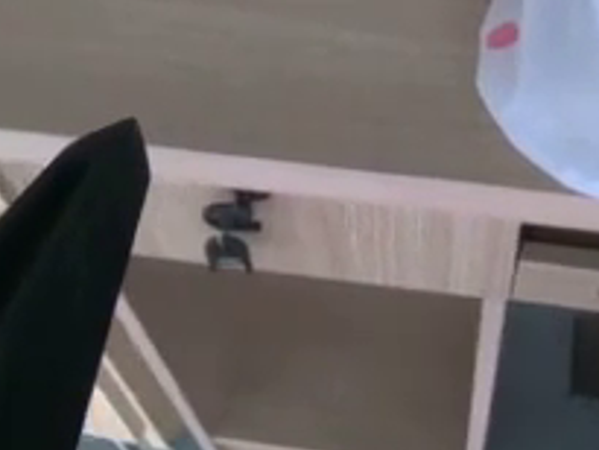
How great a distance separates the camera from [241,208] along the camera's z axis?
1.723ft

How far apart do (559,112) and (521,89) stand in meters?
0.025

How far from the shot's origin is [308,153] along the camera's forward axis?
0.479m

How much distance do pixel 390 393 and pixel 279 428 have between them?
122mm

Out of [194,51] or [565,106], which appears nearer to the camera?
[565,106]

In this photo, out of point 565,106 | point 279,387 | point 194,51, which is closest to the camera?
point 565,106

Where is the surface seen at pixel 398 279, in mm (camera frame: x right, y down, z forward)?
(61, 34, 597)

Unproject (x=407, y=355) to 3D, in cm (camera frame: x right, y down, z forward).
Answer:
(11.9, 14.3, 106.8)

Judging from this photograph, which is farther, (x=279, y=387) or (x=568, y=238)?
(x=279, y=387)

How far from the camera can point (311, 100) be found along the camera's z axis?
49.6 centimetres

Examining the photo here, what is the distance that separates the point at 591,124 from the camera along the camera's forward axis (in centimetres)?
40.5

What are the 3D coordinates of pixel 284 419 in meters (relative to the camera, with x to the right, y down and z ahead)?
(-0.013, 0.206, 1.046)

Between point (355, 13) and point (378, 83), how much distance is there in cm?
5.1

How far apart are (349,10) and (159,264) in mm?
347

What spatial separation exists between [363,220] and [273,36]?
112mm

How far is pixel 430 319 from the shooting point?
3.565ft

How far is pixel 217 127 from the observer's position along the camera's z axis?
1.618 feet

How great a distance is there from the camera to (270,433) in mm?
1041

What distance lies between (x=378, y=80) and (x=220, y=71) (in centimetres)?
8.2

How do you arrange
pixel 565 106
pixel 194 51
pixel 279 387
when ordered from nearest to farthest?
pixel 565 106, pixel 194 51, pixel 279 387

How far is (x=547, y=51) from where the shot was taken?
430mm

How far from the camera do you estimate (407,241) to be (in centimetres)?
55.3

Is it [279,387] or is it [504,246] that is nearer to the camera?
[504,246]
